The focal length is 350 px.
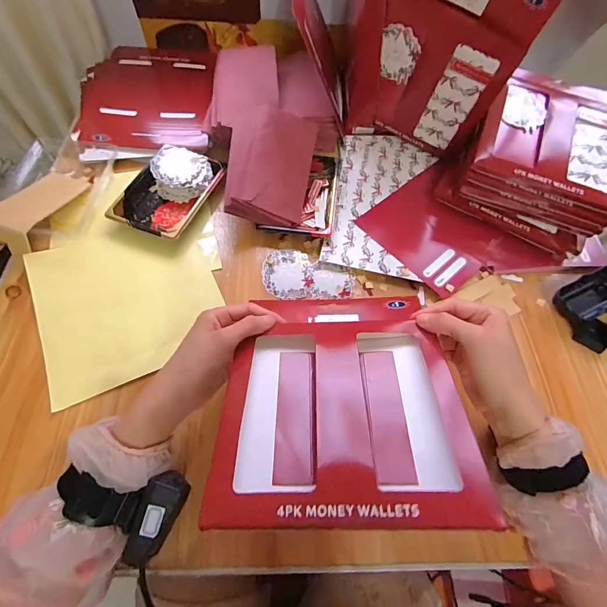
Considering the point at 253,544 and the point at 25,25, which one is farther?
the point at 25,25

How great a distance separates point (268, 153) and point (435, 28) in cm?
26.9

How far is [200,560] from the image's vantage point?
32.9 cm

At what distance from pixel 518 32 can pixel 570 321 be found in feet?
1.18

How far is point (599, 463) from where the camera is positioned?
38.5cm

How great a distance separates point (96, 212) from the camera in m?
0.50

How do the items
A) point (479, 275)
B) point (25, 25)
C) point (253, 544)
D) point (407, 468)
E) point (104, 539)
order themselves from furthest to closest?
point (25, 25) > point (479, 275) > point (253, 544) > point (104, 539) > point (407, 468)

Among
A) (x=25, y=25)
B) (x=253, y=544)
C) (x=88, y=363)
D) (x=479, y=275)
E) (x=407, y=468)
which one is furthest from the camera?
(x=25, y=25)

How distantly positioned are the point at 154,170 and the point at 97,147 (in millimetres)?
102

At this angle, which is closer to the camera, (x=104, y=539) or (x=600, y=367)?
(x=104, y=539)

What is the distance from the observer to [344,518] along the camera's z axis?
225mm

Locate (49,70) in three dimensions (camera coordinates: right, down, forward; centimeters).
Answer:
(-48.6, -44.6, 67.1)

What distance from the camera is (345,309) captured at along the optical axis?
39.0 centimetres

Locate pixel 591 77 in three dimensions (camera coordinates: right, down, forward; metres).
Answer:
(0.687, -0.540, 0.835)

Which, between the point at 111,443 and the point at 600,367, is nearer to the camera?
the point at 111,443

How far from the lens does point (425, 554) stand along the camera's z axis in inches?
13.08

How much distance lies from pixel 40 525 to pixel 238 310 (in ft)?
0.77

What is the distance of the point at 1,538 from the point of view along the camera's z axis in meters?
0.27

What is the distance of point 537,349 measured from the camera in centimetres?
44.5

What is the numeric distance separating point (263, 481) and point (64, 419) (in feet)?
0.86

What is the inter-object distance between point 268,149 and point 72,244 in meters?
0.30

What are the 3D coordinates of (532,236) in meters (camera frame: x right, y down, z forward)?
(0.328, -0.096, 0.502)

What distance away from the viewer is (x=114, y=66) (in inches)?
24.92
